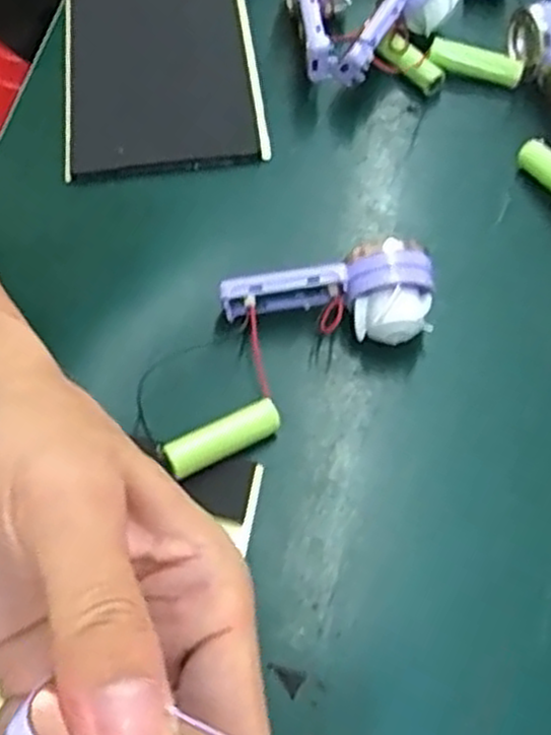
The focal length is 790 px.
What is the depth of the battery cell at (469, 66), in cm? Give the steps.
Edge pixels: (427, 51), (523, 74)
Actual size ≈ 5.4 cm
Size in the image = √((523 - 427)² + (74 - 51)²) = 99 px
Distance = focal length × actual size / size in the image = 790 × 5.4 / 99 = 43.1 cm
